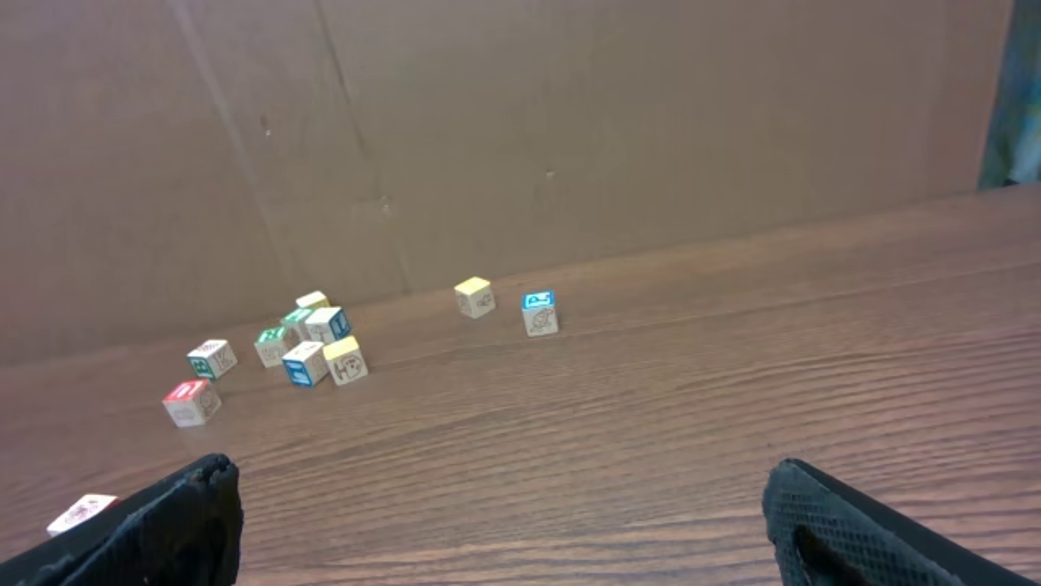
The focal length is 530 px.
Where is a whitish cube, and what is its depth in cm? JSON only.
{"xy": [540, 301], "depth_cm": 49.2}
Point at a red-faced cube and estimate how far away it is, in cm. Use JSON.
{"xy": [192, 401], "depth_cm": 46.4}
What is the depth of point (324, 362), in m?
0.504
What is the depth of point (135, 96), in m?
0.570
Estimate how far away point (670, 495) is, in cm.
30.6
